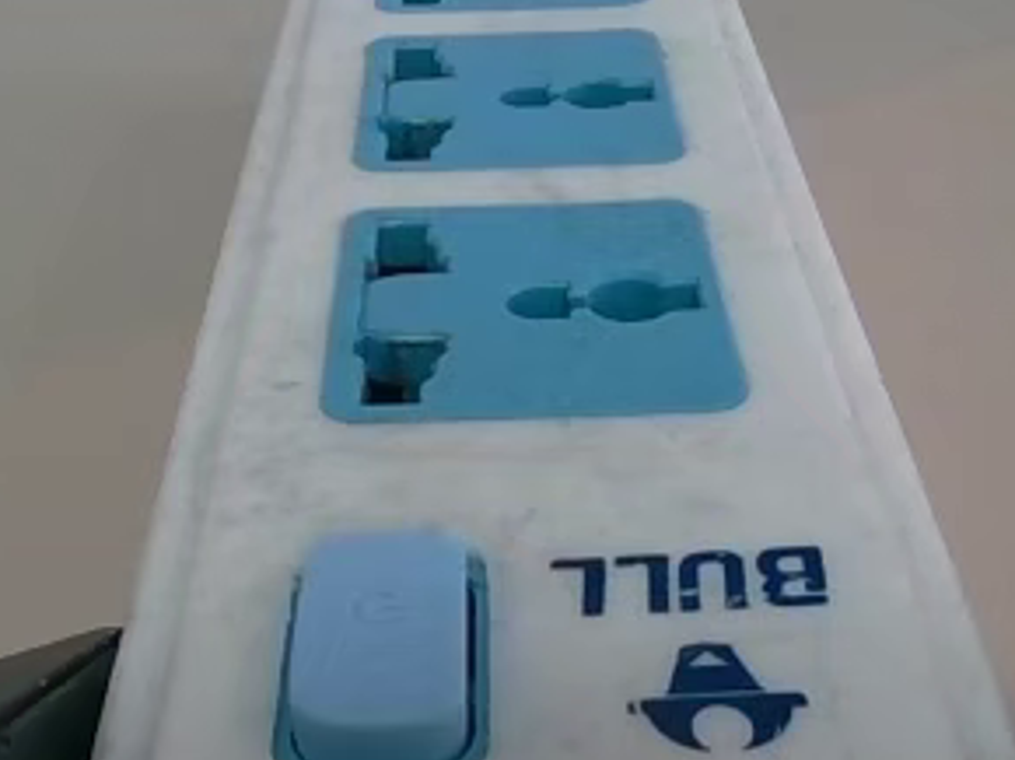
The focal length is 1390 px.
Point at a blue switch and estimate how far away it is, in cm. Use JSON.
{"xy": [383, 635], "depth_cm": 8.2}
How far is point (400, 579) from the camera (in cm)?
8.5
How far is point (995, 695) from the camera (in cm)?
8.0
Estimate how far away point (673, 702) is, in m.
0.080
